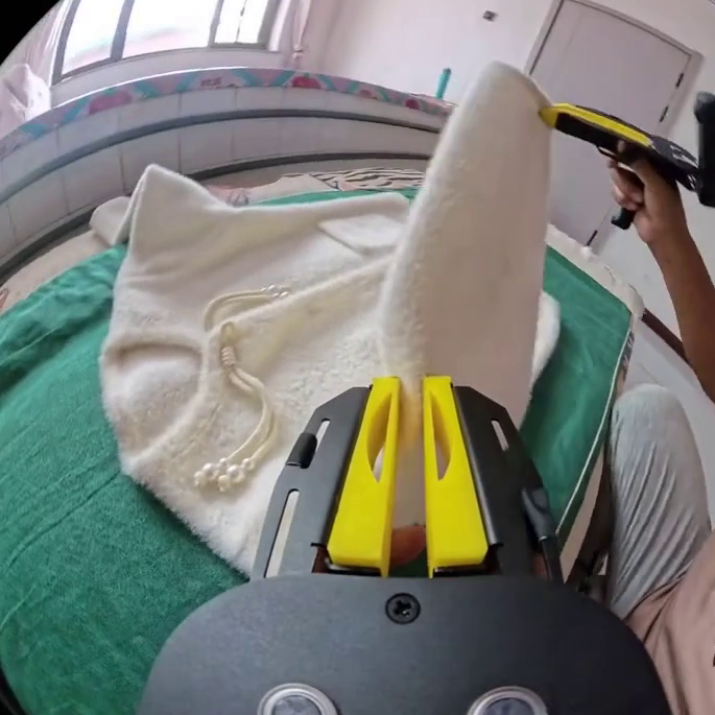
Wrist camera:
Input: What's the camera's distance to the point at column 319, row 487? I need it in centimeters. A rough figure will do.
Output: approximately 8 cm
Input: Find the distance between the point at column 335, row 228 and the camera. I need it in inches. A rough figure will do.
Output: approximately 23 in
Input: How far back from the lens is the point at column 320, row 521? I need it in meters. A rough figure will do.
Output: approximately 0.07 m
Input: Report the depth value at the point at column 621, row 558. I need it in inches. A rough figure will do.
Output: approximately 10 in
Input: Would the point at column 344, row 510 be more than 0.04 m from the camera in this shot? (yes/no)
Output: yes
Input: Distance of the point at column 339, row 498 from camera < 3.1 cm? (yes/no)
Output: no
